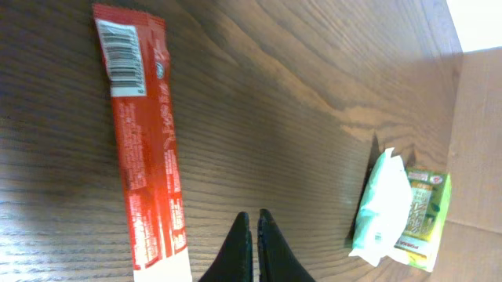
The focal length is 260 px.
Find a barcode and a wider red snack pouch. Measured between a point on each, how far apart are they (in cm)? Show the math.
Barcode: at (119, 40), depth ≈ 11.2 cm
Wider red snack pouch: at (131, 30), depth ≈ 11.5 cm
Gap in the image plane ≈ 0.7 cm
Depth gap = 11.5 − 11.2 = 0.3 cm
Total distance = √(gap in the image plane² + depth gap²) = √(0.7² + 0.3²) = 0.8 cm
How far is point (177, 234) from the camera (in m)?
0.135
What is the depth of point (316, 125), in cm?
22.8
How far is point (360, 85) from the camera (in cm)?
27.8
